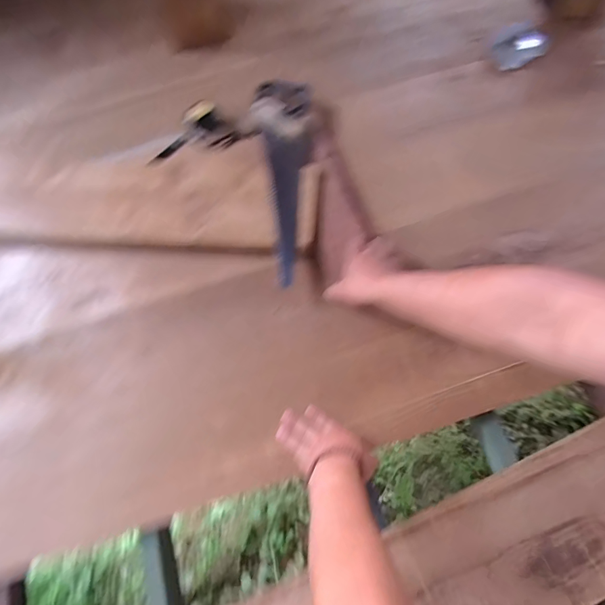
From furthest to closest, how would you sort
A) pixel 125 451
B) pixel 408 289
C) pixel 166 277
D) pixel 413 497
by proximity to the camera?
pixel 413 497
pixel 166 277
pixel 125 451
pixel 408 289

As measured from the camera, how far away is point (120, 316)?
650 mm

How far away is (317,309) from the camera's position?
643mm

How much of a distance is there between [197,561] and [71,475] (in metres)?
1.282

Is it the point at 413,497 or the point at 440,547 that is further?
the point at 413,497

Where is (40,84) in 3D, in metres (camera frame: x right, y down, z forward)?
(-0.559, -0.464, 0.809)

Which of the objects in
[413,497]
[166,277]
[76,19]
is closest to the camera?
[166,277]

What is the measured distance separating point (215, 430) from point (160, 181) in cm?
45.8

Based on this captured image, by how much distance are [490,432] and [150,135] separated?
87.9cm

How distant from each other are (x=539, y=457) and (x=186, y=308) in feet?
1.931

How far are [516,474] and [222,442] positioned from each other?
42.8 centimetres

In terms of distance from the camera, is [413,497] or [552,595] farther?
[413,497]

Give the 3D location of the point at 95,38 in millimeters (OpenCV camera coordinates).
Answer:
(-443, -564, 811)

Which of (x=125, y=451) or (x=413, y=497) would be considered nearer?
(x=125, y=451)

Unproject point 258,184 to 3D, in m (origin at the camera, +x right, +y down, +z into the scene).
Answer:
(-0.081, -0.215, 0.691)

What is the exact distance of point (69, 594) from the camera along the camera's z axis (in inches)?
55.08

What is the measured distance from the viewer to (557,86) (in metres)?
0.799

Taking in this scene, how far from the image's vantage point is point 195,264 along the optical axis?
667mm

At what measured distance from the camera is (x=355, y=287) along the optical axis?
54.4cm

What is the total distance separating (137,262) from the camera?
673mm

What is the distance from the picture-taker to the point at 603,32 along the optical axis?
81.8 cm

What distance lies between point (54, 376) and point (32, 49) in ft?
2.247

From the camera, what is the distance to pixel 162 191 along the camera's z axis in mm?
699
